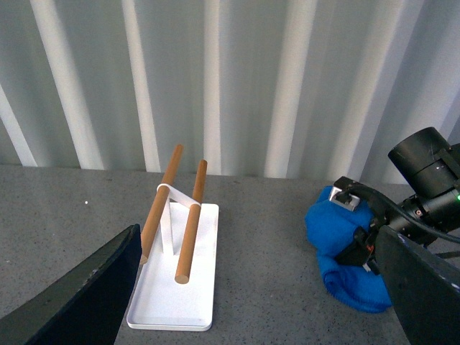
(1) Am I, at my fingertips, closer than 190 mm to the towel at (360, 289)?
Solution: no
